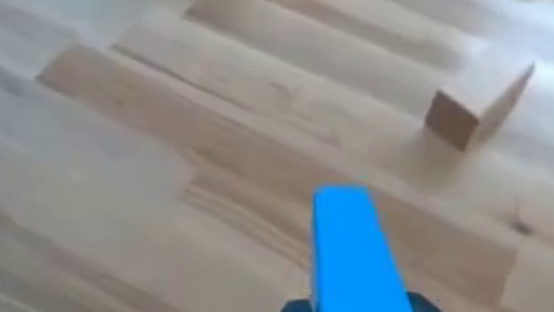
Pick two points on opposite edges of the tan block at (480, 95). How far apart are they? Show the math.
Actual size ~ 6.4 cm
Edge pixels: (441, 135), (519, 57)
Size in the image = sqrt((519 - 441)**2 + (135 - 57)**2) = 110 px
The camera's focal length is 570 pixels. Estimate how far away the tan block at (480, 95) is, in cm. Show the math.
Depth = focal length * actual size / size in the image = 570 * 6.4 / 110 = 33.2 cm
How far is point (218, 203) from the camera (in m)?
0.298
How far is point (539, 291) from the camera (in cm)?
28.8
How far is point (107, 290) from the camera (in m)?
0.270
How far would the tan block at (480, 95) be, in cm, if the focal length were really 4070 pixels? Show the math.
Depth = focal length * actual size / size in the image = 4070 * 6.4 / 110 = 236.8 cm
